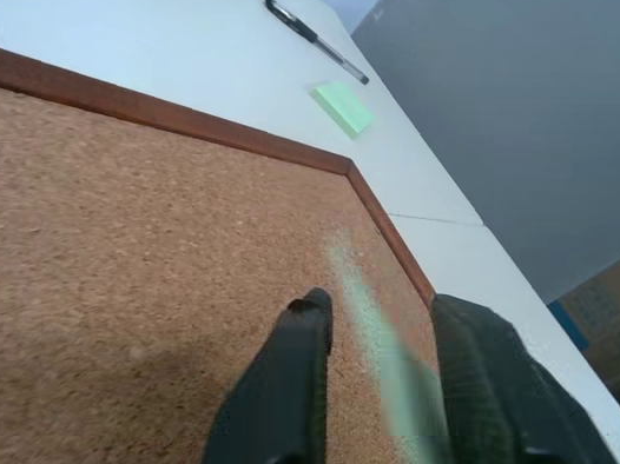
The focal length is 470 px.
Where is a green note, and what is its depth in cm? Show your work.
Position in the image: (334, 95)
Edge pixels: (323, 85), (364, 128)
Span in the image = √((364 − 323)² + (128 − 85)²) = 59 px
True span ≈ 5.3 cm
Distance from the camera = focal length × true span ÷ span in the image = 470 × 5.3 ÷ 59 = 42.2 cm
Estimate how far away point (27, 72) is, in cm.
15.1
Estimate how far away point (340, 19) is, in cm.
70.8
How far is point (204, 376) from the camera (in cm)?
13.1
